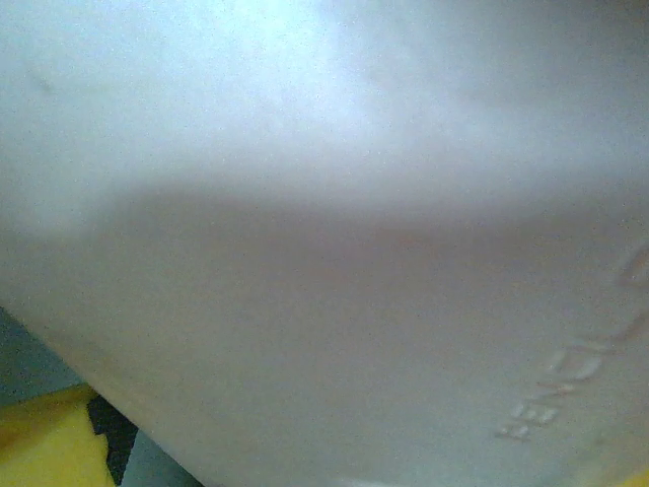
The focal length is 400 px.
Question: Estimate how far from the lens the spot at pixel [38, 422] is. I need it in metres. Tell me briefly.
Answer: The spot at pixel [38, 422] lies at roughly 0.069 m from the camera.

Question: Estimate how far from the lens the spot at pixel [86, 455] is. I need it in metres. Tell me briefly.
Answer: The spot at pixel [86, 455] lies at roughly 0.075 m from the camera.

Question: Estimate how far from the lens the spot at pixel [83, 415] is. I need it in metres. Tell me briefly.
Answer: The spot at pixel [83, 415] lies at roughly 0.074 m from the camera.

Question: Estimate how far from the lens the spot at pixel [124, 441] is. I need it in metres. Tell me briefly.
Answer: The spot at pixel [124, 441] lies at roughly 0.088 m from the camera.

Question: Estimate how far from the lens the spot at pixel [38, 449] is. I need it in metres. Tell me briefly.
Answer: The spot at pixel [38, 449] lies at roughly 0.063 m from the camera.

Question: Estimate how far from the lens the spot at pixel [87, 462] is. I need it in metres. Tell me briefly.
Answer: The spot at pixel [87, 462] lies at roughly 0.075 m from the camera.

